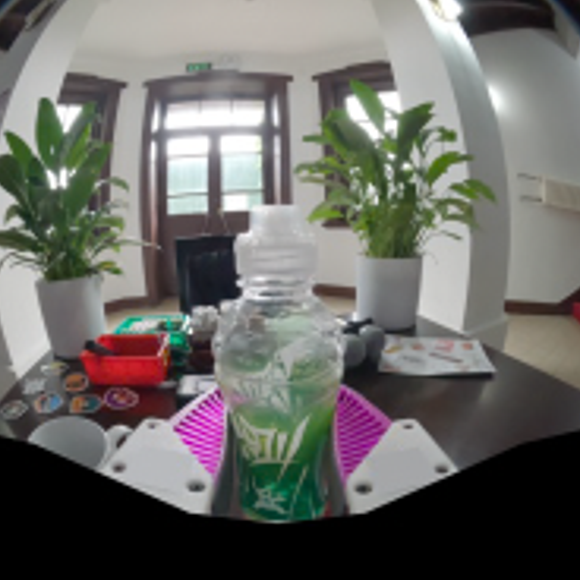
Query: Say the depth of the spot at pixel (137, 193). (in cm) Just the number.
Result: 287.7
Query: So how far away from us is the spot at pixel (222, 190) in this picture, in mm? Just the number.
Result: 3417
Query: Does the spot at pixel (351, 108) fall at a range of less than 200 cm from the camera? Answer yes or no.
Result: no
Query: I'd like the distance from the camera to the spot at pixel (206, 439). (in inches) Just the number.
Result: 3.4
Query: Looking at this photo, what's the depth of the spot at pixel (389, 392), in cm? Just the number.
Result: 35.5
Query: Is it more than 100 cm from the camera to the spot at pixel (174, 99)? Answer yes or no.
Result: yes
